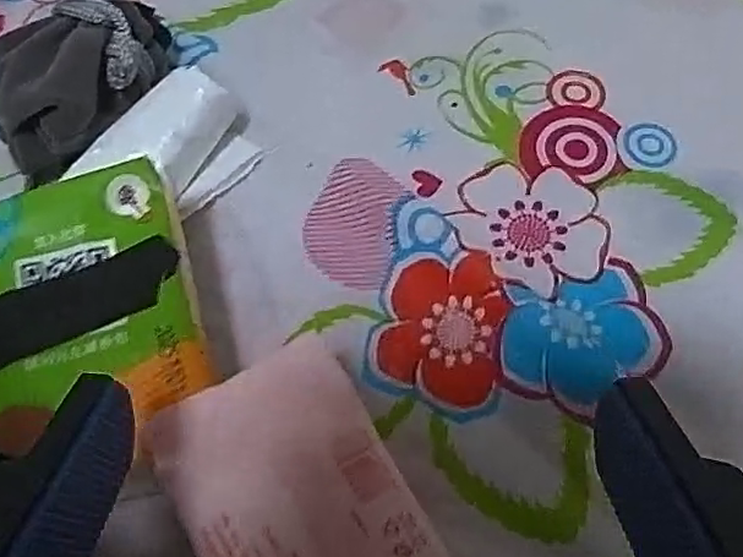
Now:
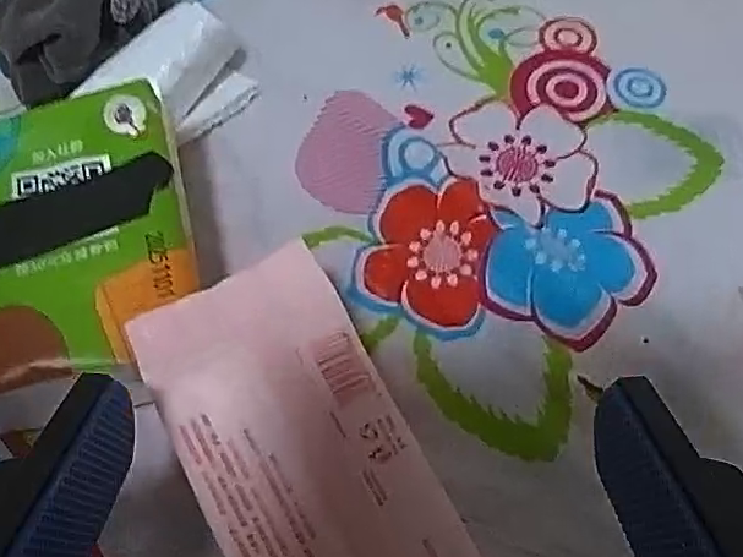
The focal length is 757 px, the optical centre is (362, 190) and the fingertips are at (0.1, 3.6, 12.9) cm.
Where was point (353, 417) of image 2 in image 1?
[374, 513]
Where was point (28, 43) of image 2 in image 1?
[24, 115]
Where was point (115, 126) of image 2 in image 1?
[118, 208]
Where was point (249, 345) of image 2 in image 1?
[266, 442]
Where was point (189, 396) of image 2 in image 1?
[208, 495]
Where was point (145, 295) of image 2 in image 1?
[157, 390]
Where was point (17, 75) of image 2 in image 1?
[15, 144]
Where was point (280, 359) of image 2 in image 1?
[298, 455]
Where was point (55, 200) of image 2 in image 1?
[61, 288]
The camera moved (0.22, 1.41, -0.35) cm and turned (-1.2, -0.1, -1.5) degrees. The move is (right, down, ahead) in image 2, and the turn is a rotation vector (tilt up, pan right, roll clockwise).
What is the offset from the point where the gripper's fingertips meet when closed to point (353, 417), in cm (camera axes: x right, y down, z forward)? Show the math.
In image 1: (374, 513)
Lens distortion: too large to triangulate
Depth by eye ≈ 11.1 cm
Right of the camera = (x - centre x) * depth / focal length = (353 - 362) * 11.1 / 757 = -0.1 cm
Down from the camera = (y - centre y) * depth / focal length = (417 - 190) * 11.1 / 757 = 3.3 cm
Offset = (right, down, depth) - fingertips = (-0.1, 3.3, 11.1) - (0.1, 3.6, 12.9) = (-0.2, -0.3, -1.8) cm
If I closed now, would that point be between the fingertips? yes
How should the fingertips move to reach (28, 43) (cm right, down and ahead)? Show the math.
In image 1: (24, 115)
Lens distortion: too large to triangulate
Depth by eye ≈ 19.5 cm
Right of the camera ≈ -9.4 cm
Down from the camera ≈ -4.1 cm
Offset = (right, down, depth) - fingertips = (-9.4, -4.1, 19.5) - (0.1, 3.6, 12.9) = (-9.5, -7.7, 6.6) cm
If I closed now, would that point be between the fingertips? no
